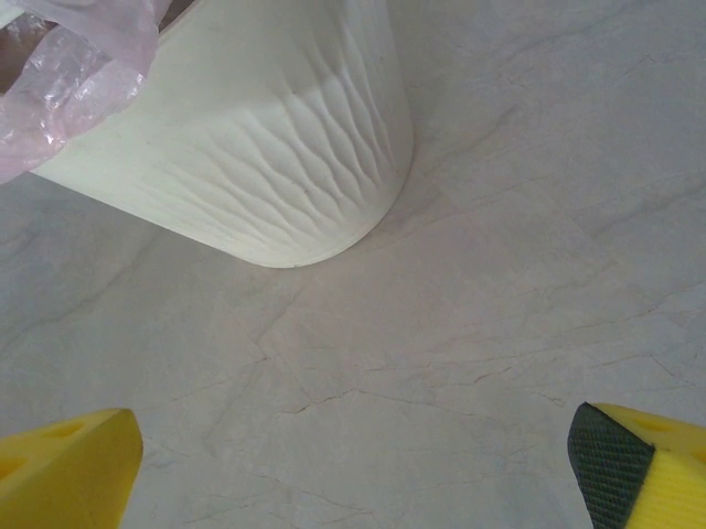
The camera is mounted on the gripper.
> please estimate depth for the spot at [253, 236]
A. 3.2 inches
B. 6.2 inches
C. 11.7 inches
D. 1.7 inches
C
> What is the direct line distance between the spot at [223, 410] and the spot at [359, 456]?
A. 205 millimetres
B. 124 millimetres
B
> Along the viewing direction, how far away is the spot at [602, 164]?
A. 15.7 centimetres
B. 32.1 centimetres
B
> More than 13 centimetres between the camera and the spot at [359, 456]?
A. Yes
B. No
A
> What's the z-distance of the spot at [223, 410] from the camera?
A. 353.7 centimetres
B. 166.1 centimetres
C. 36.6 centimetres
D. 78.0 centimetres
C
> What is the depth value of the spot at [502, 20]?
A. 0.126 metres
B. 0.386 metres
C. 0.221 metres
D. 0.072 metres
B
